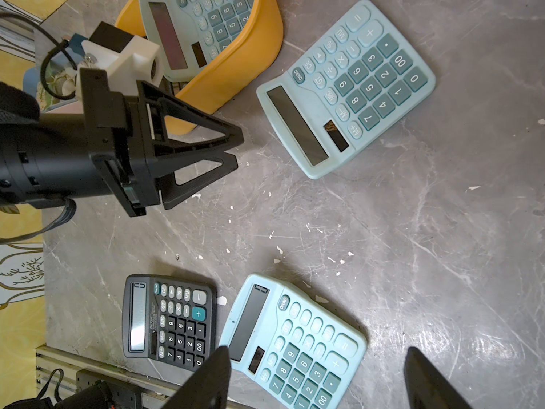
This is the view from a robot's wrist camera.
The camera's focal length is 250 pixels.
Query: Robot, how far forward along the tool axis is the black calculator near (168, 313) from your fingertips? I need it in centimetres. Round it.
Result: 20 centimeters
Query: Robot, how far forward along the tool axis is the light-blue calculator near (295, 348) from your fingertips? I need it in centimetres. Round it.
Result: 12 centimeters
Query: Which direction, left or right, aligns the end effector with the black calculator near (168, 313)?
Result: left
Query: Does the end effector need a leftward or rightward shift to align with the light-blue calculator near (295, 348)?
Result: left
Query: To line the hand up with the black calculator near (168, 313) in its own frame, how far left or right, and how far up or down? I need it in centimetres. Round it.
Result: 21 centimeters to the left; 19 centimeters down
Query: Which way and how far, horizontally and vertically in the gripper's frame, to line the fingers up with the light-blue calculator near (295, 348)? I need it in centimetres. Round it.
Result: 2 centimeters to the left; 16 centimeters down
